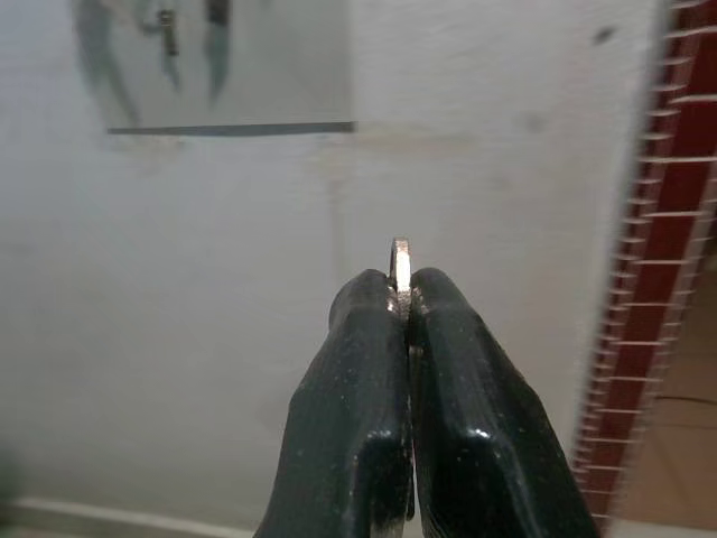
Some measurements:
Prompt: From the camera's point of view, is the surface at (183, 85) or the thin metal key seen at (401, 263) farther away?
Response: The surface at (183, 85).

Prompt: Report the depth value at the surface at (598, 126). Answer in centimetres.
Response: 41.4 centimetres.

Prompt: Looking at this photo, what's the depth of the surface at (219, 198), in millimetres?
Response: 528 millimetres.

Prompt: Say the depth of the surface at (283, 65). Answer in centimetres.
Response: 44.2 centimetres.

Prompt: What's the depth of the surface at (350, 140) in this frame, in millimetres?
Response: 465 millimetres.

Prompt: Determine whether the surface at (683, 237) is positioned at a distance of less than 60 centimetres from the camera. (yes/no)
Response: Yes.

